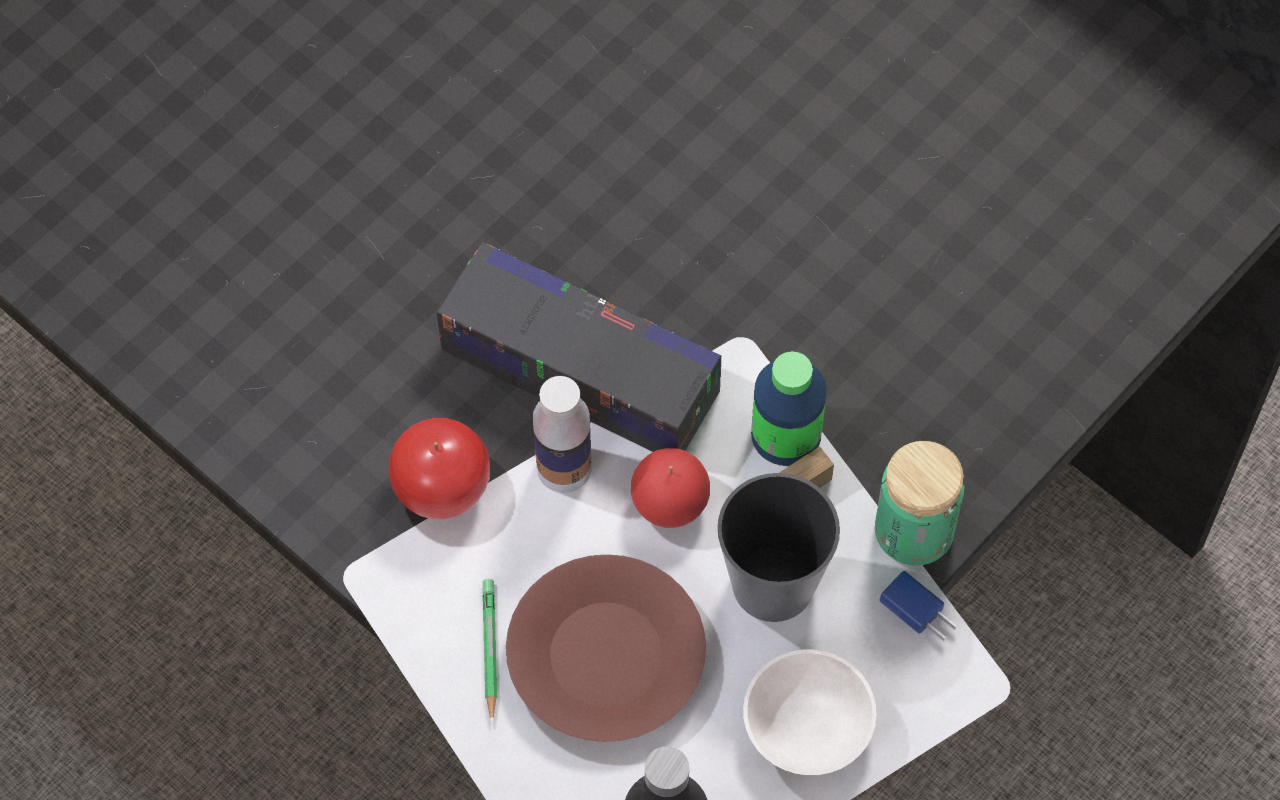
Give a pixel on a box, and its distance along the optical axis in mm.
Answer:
(580,345), 2338 mm

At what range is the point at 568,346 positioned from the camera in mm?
2338

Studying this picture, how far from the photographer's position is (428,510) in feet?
7.55

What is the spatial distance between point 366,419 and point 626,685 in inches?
12.01

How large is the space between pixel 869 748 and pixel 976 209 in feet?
1.56

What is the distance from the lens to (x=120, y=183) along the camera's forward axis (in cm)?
247.8

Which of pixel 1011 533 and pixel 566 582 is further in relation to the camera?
pixel 1011 533

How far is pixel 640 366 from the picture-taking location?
2.33m

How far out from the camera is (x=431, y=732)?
3.17 meters

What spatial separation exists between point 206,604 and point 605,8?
3.202 ft

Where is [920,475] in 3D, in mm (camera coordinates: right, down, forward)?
(208, 56, 2243)

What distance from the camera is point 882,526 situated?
7.536 feet

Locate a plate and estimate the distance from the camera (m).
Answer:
(605, 648), 2.294 m

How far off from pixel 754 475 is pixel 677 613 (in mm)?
137

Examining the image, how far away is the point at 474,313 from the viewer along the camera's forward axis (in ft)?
7.71

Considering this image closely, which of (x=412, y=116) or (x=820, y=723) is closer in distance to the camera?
(x=820, y=723)

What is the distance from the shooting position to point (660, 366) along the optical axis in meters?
2.33

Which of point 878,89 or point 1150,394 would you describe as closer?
point 878,89

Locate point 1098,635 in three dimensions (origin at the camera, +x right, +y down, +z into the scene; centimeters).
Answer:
(48.8, 25.1, 321.2)
